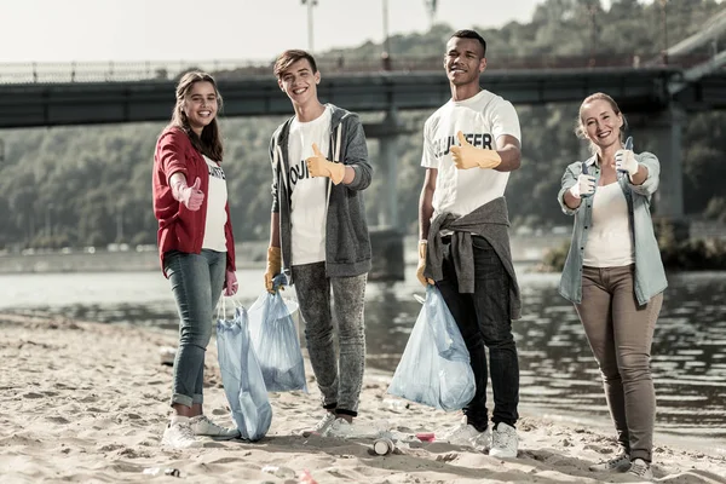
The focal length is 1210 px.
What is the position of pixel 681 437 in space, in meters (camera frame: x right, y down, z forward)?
(2.36, 1.45, 8.92)

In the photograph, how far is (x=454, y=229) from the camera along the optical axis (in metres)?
6.65

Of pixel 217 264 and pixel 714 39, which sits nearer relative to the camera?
pixel 217 264

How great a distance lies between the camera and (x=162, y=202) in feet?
21.9

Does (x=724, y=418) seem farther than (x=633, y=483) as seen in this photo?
Yes

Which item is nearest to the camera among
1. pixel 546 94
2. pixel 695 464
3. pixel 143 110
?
pixel 695 464

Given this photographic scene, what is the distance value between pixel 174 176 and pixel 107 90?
46.5 meters

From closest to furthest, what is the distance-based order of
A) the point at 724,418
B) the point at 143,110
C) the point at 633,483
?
1. the point at 633,483
2. the point at 724,418
3. the point at 143,110

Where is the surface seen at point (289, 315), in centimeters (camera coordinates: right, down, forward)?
(-43, 43, 711)

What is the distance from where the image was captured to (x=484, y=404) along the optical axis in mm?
6992

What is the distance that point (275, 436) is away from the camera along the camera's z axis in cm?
708

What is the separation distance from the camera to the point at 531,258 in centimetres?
7825

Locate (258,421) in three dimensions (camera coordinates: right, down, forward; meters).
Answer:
(-0.58, 0.99, 6.66)

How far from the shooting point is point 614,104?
6453mm

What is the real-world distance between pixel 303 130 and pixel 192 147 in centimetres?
65

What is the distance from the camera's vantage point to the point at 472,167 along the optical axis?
6336mm

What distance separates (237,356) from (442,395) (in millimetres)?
1163

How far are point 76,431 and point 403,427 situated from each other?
7.39 ft

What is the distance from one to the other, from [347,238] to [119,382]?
13.0 ft

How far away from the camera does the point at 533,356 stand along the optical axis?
54.9 feet

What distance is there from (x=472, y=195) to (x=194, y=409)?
1986 millimetres

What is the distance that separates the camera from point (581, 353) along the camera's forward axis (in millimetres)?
16859

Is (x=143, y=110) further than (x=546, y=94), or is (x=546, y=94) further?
(x=546, y=94)
